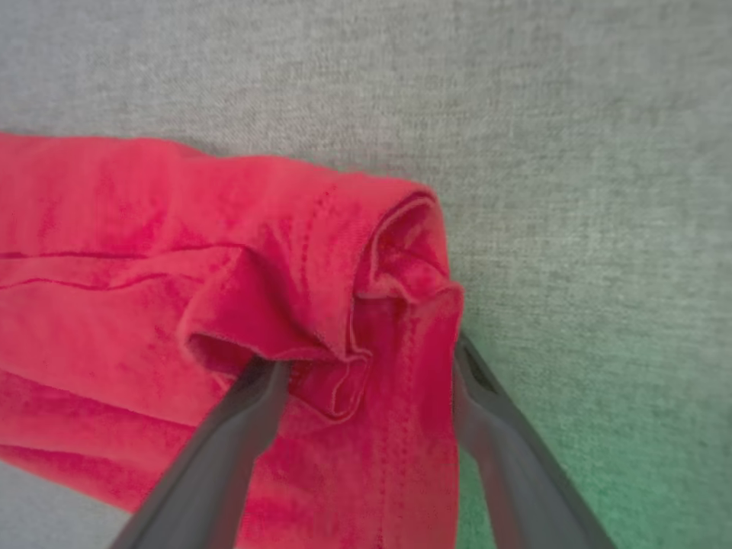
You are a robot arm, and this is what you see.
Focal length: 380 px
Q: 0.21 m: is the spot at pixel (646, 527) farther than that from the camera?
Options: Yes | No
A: No
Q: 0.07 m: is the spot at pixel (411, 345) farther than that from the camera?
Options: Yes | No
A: Yes
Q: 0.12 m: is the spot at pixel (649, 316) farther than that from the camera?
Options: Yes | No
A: No
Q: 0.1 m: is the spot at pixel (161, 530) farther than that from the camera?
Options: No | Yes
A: No
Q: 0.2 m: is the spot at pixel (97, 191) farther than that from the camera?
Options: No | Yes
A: No
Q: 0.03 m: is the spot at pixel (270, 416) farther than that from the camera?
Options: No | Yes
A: Yes
